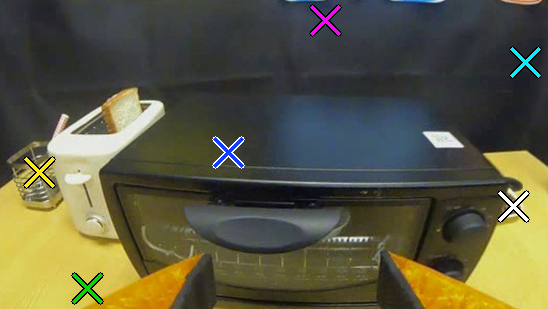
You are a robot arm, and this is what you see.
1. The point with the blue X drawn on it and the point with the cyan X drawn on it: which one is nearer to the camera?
point with the blue X drawn on it
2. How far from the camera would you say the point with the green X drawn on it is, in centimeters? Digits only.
32.6
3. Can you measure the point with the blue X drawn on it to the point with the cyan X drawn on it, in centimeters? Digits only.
80.9
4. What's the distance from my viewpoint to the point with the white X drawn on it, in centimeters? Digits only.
42.7
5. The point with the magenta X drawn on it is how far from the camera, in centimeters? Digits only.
67.3
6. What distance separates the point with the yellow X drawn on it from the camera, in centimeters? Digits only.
49.8
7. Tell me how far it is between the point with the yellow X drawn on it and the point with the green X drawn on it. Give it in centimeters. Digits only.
29.0
